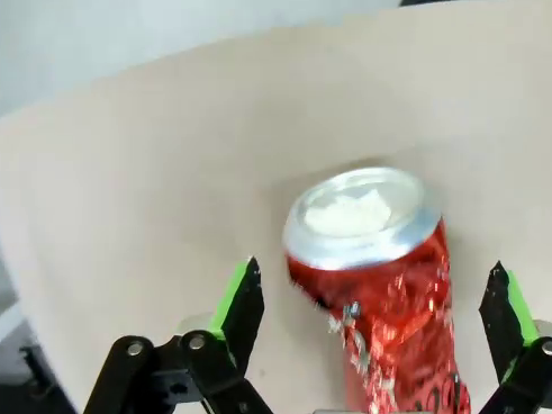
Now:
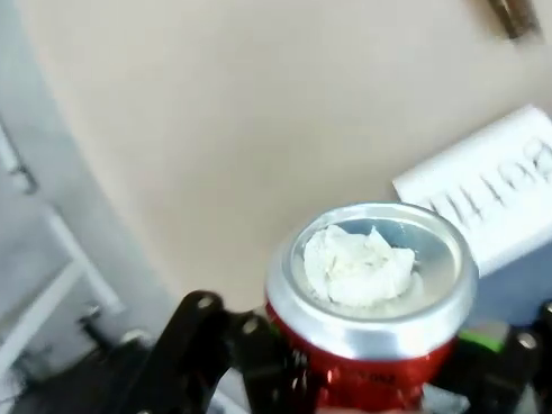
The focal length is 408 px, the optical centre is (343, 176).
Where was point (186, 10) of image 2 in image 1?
[278, 355]
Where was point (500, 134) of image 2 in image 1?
out of view
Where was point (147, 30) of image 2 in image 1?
hidden
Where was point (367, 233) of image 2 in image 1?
moved
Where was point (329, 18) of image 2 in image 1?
[478, 403]
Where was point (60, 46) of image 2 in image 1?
[54, 301]
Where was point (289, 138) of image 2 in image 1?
out of view
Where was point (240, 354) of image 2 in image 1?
on the gripper
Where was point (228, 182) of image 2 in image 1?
out of view
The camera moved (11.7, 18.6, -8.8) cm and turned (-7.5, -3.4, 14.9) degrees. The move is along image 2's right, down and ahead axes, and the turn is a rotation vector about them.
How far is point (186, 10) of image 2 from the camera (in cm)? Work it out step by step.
Same point in image 1: (278, 355)
Lens distortion: too large to triangulate
Depth ≈ 27.2 cm
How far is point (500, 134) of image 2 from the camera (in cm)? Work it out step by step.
Same point in image 1: out of view, so can't triangulate
Depth ≈ 29.7 cm
